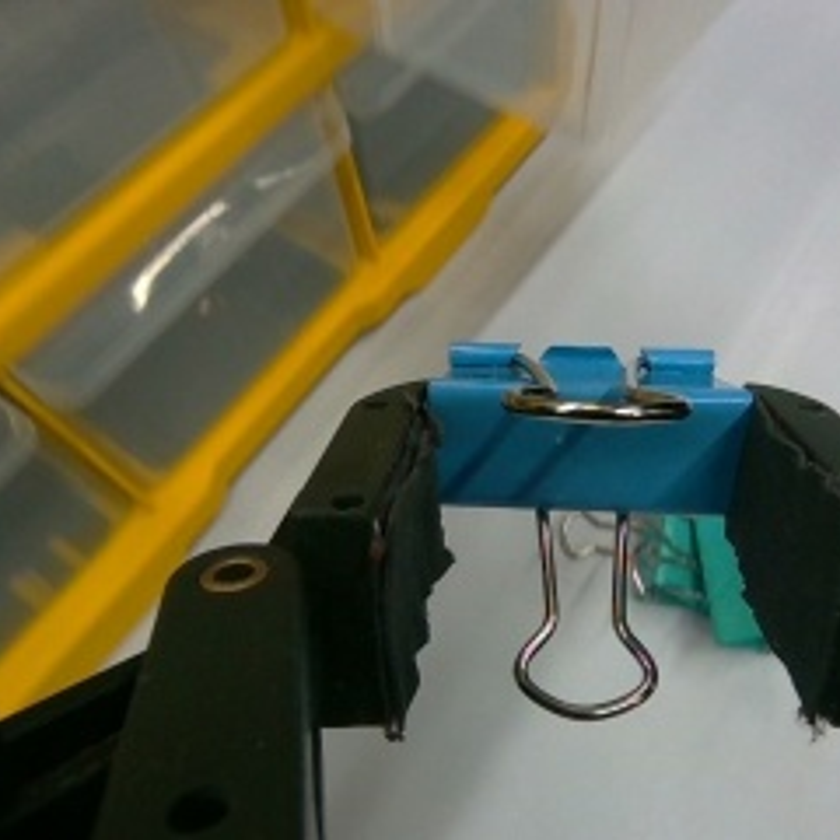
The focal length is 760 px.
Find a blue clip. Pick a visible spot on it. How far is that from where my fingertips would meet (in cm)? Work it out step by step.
Where the fingertips would meet: pixel (579, 471), depth ≈ 11.4 cm
Blue clip: pixel (516, 460), depth ≈ 9.5 cm
Forward = object depth − fingertip depth = 9.5 − 11.4 = -1.9 cm
Right of the fingertips ≈ -0.9 cm
Down from the fingertips ≈ -0.3 cm
Total distance = √(forward² + right² + down²) = √((-1.9)² + (-0.9)² + (-0.3)²) = 2.1 cm
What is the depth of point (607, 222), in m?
0.33
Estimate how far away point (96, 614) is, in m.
0.23
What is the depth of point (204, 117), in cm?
19.5
